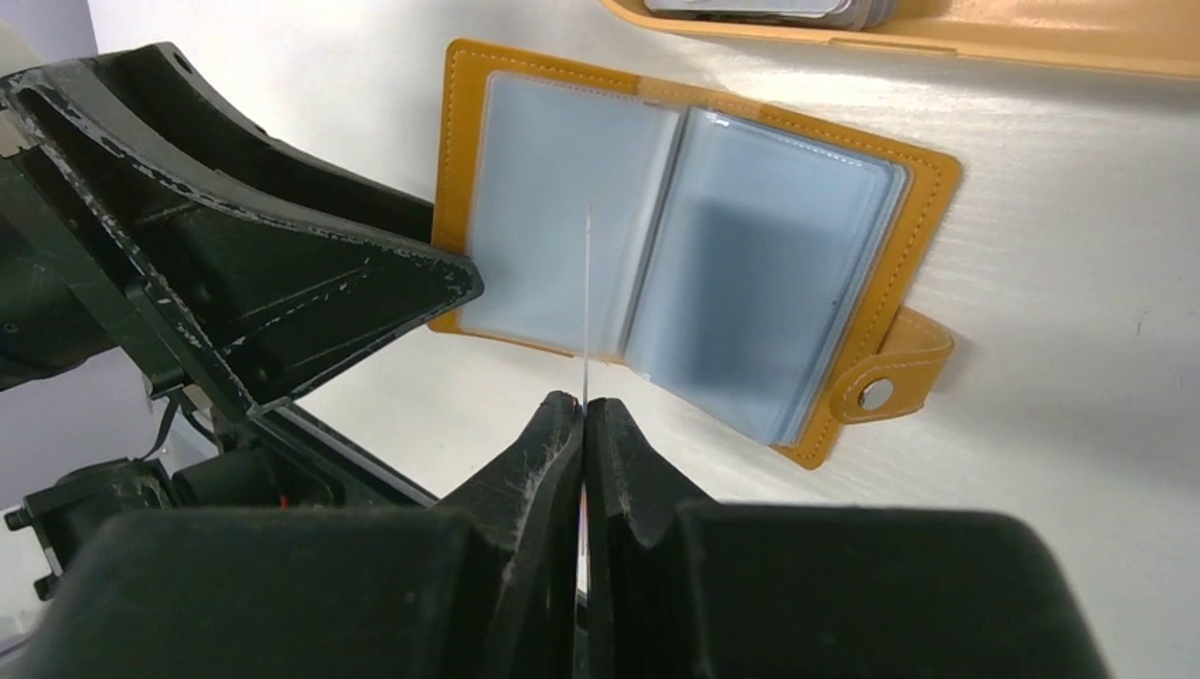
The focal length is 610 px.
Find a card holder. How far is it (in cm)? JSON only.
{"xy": [769, 211], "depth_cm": 18.1}
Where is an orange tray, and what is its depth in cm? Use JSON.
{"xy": [1135, 36], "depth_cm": 13.0}
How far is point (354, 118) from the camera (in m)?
0.32
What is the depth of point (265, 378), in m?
0.19
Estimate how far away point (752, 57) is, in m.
0.18
